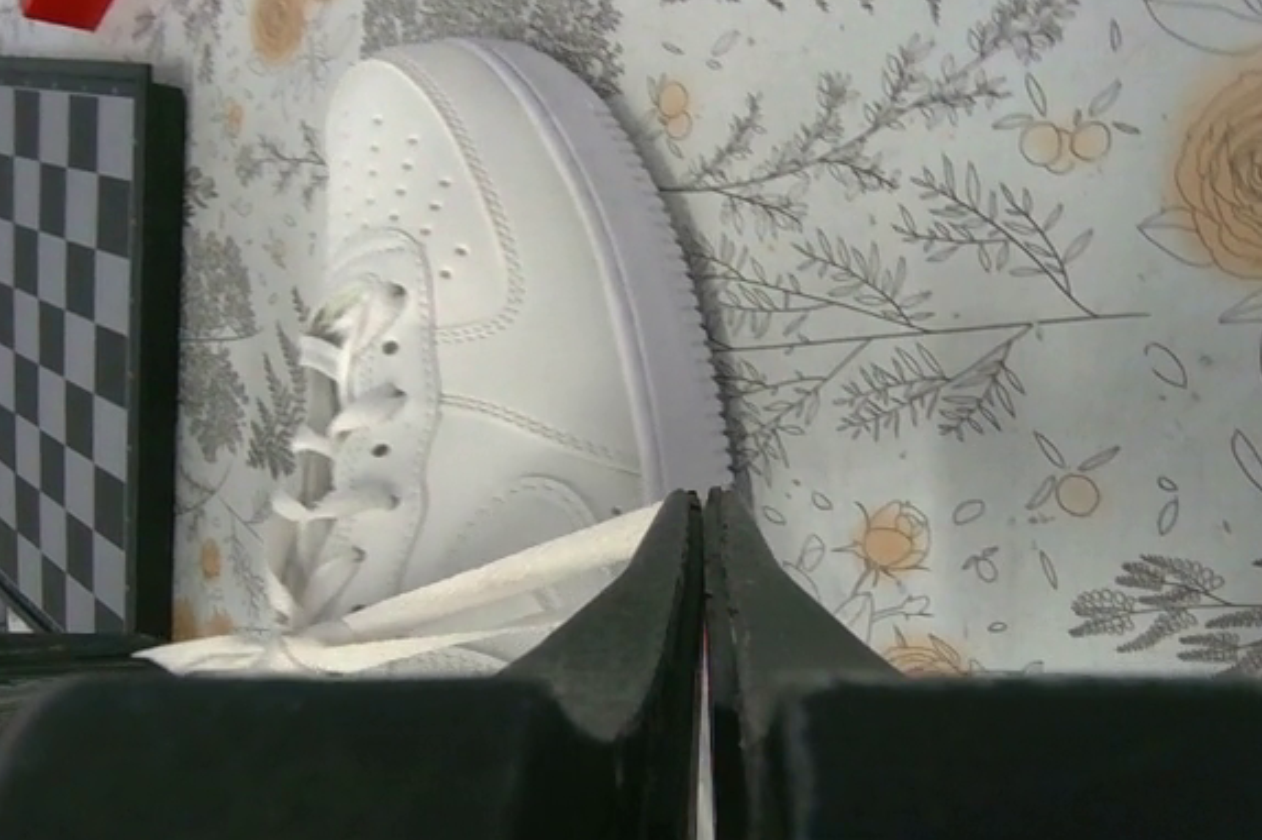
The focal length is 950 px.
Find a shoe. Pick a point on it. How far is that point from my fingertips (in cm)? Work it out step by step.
Where the fingertips would meet: pixel (707, 510), depth ≈ 14.9 cm
Shoe: pixel (506, 355), depth ≈ 23.0 cm
Forward = object depth - fingertip depth = 23.0 - 14.9 = 8.1 cm
Right of the fingertips ≈ -4.9 cm
Down from the fingertips ≈ -2.8 cm
Total distance = sqrt(forward^2 + right^2 + down^2) = sqrt(8.1^2 + (-4.9)^2 + (-2.8)^2) = 9.9 cm
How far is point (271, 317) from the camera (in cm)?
40.1
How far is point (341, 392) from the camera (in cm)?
23.7
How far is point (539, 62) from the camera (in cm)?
26.3
